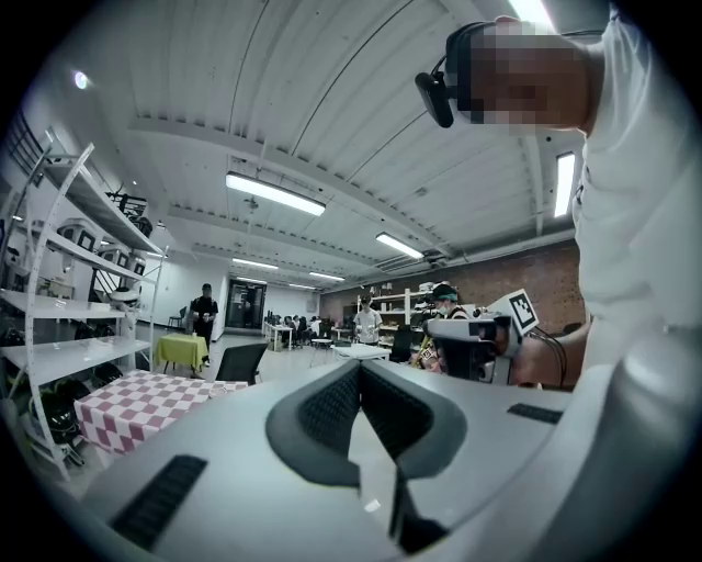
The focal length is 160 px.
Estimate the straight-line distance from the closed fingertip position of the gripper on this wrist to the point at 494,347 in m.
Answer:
0.233

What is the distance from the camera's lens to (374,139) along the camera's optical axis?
1.360 meters

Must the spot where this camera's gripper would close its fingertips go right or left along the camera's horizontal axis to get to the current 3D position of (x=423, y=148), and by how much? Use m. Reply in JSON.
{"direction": "right", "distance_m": 0.726}

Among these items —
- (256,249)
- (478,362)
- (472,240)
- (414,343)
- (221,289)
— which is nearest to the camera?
(478,362)

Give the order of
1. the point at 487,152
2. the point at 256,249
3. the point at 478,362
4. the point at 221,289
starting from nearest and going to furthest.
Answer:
the point at 478,362, the point at 487,152, the point at 256,249, the point at 221,289

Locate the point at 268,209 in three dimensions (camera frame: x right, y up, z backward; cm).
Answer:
(-145.3, 121.3, -251.1)

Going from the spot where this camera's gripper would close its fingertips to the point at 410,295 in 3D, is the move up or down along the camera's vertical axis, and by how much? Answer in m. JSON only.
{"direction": "down", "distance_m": 0.335}

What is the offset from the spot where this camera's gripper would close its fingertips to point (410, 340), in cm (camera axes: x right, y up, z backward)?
(123.0, -126.2, -325.8)

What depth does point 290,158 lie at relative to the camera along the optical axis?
150.0 cm

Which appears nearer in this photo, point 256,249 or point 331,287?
point 256,249

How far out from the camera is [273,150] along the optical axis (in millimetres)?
1396

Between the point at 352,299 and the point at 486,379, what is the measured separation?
5192 mm

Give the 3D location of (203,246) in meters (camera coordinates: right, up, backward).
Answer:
(-4.424, 0.999, -3.849)

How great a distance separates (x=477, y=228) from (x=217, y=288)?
7608 millimetres

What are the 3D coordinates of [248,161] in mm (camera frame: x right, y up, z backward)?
(-1245, 1404, -1519)

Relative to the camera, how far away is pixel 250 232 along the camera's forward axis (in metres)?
2.939

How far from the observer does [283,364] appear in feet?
11.887

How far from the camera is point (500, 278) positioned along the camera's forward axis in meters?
2.826

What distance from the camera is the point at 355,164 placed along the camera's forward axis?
167.4 cm

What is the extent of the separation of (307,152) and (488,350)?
2109mm

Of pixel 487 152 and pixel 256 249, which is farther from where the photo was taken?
pixel 256 249

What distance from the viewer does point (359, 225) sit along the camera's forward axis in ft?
9.902

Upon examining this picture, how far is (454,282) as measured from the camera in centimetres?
363.7

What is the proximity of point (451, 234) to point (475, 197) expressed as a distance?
1.155 metres

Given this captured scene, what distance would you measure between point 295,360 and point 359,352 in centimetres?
275.7

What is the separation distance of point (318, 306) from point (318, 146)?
5.376 m
